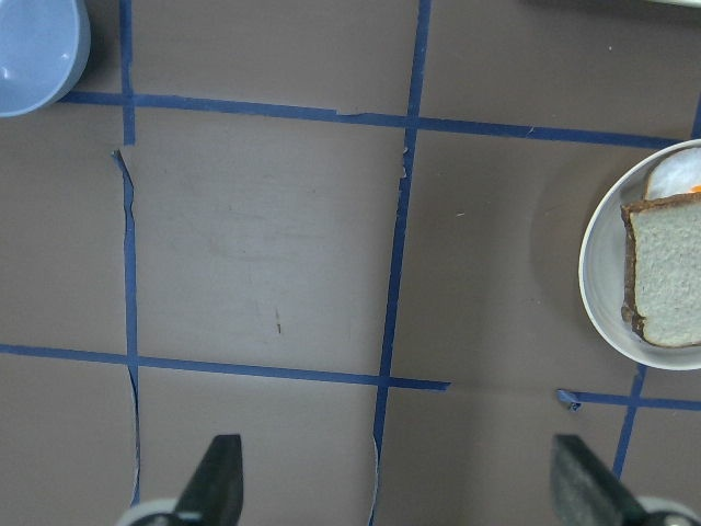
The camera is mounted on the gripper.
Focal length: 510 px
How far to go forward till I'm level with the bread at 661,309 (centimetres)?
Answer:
About 26.9 centimetres
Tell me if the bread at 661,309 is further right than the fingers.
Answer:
Yes
